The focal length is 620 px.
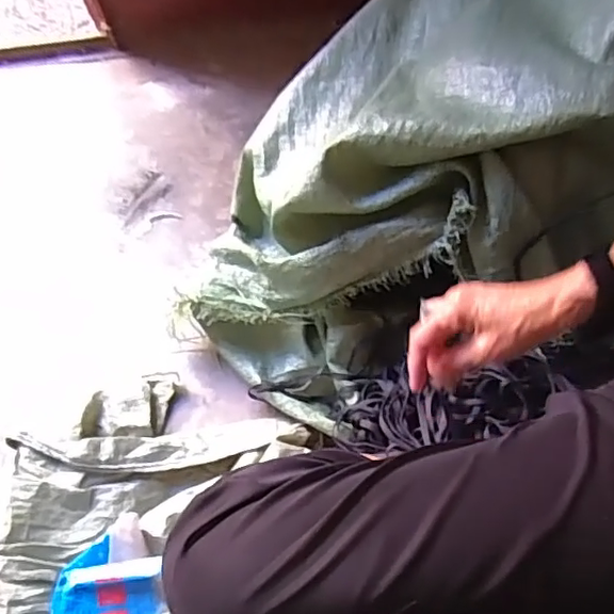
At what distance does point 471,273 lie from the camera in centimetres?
72.6

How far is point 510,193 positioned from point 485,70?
12.8 centimetres

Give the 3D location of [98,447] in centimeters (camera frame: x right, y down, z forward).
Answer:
(-25.7, 18.2, 77.8)

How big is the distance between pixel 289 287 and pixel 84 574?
0.391 metres

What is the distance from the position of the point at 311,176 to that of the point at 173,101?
536 millimetres

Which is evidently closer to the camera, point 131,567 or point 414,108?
point 131,567

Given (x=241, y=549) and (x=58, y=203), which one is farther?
(x=58, y=203)

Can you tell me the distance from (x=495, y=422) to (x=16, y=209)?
31.72 inches

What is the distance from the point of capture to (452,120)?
676 millimetres

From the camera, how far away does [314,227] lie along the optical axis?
76.1 centimetres

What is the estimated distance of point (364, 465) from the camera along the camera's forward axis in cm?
38.3

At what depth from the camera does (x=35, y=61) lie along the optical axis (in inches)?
48.08

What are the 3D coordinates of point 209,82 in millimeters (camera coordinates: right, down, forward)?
(-158, -372, 1168)

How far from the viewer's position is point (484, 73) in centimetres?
69.0

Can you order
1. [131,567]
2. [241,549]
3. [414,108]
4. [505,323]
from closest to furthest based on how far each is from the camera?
[241,549], [505,323], [131,567], [414,108]

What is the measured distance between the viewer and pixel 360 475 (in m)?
0.368

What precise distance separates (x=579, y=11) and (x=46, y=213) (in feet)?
2.604

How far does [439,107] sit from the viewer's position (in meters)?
0.700

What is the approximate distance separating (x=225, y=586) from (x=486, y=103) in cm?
55.8

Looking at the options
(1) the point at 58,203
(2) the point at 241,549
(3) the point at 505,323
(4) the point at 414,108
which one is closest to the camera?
(2) the point at 241,549

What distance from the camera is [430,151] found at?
2.243ft

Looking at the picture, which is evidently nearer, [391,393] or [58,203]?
[391,393]

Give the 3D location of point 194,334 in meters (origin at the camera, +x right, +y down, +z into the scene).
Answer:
(-0.157, 0.047, 0.915)
